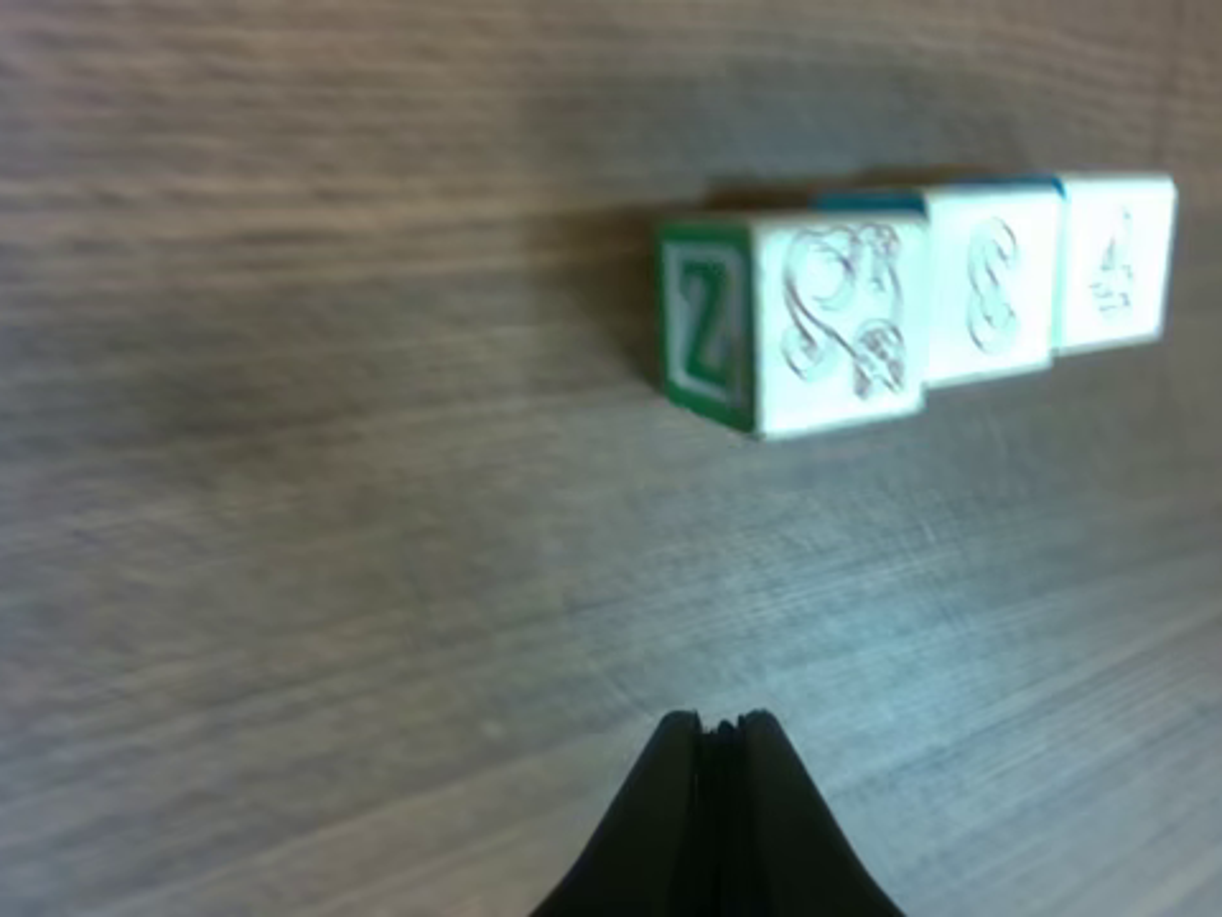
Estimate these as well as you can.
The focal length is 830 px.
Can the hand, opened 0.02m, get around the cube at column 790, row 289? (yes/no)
no
